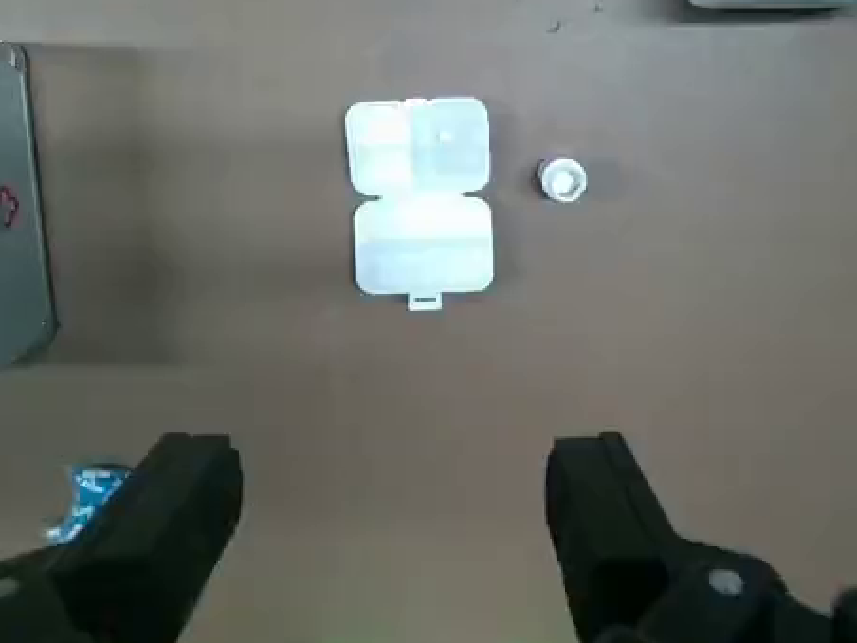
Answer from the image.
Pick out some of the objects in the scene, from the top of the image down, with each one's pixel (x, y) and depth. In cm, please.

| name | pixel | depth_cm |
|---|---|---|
| white bottle cap | [562, 181] | 55.8 |
| white open box | [419, 238] | 59.0 |
| blue plastic packet | [93, 486] | 62.8 |

